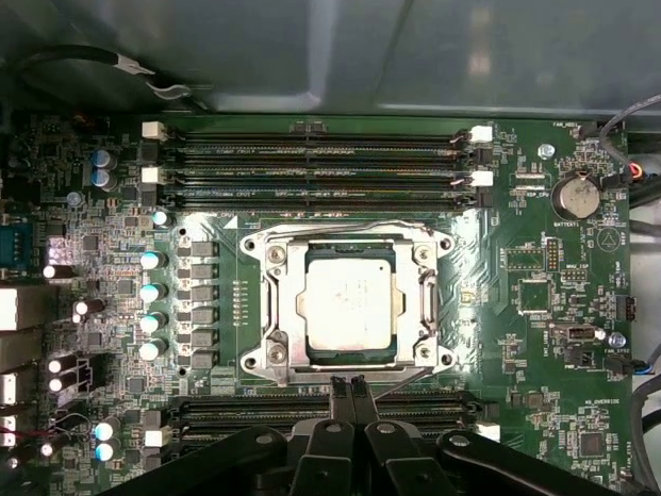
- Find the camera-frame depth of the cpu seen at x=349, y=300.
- About 199 mm
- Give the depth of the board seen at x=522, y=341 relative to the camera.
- About 211 mm
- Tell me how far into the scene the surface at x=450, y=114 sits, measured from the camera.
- About 210 mm
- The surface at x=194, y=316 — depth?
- About 195 mm
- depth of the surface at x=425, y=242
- About 205 mm
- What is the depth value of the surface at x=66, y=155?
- About 202 mm
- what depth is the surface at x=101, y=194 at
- About 202 mm
